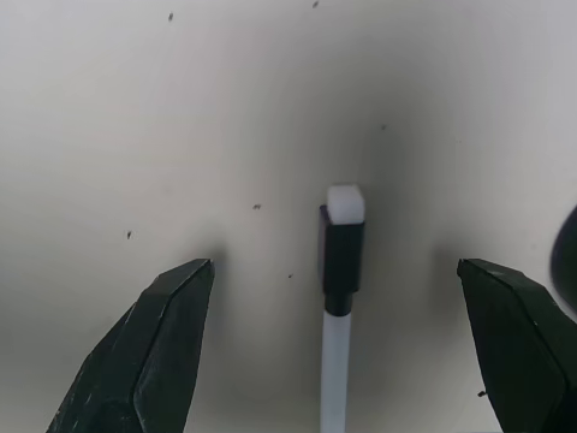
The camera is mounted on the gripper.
Q: Estimate the distance from the camera to the thin white pen at (x=338, y=312). Give it in millimeters. Answer in JSON.
A: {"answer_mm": 142}
Q: How far from the camera would you say pixel (x=194, y=136) is (millimeters)? Answer in JSON.
A: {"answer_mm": 122}
Q: Measure pixel (x=83, y=291) to pixel (x=140, y=13), straight line. Give it in millimeters. Answer in JSON.
A: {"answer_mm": 79}
Q: What is the depth value of pixel (x=140, y=13) (millimeters)? Answer in JSON.
A: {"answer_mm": 108}
Q: Need depth of pixel (x=262, y=21) from the camera. Give it in millimeters. Answer in JSON.
A: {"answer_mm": 112}
Q: Give an estimate of the distance between pixel (x=194, y=136) and the thin white pen at (x=338, y=312). Give it in millimeters. Answer in JSON.
A: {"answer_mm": 66}
Q: Depth of pixel (x=399, y=111) from the viewer (millimeters)? Answer in JSON.
A: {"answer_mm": 124}
Q: What is the distance between the camera and pixel (x=185, y=289) (millimeters)? Answer in JSON.
A: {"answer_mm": 103}
